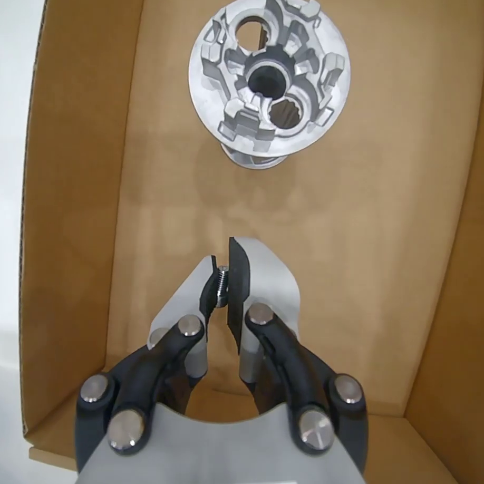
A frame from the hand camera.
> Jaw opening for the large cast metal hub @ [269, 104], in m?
~0.060 metres
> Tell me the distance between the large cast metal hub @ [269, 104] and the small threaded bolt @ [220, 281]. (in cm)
~7.7 centimetres
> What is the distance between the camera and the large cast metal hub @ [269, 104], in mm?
~93 millimetres
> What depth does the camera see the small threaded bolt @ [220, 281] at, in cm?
~11.8 centimetres
